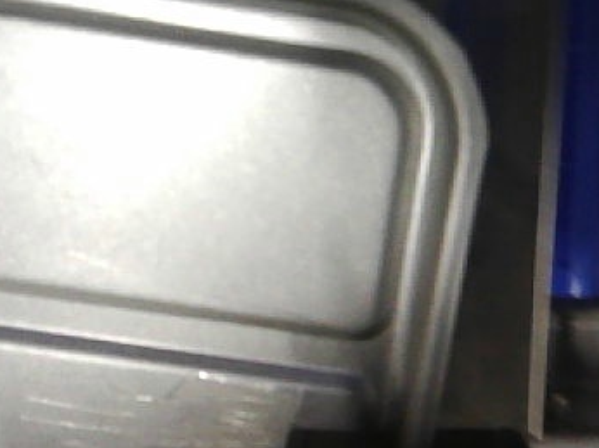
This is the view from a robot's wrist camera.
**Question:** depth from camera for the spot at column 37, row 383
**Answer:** Approximately 12.9 centimeters

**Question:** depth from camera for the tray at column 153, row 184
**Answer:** Approximately 12.1 centimeters

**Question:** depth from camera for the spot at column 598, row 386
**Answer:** Approximately 28.2 centimeters

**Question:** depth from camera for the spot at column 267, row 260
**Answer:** Approximately 11.8 centimeters

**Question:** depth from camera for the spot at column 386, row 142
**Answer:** Approximately 11.4 centimeters

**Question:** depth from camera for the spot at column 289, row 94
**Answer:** Approximately 11.5 centimeters

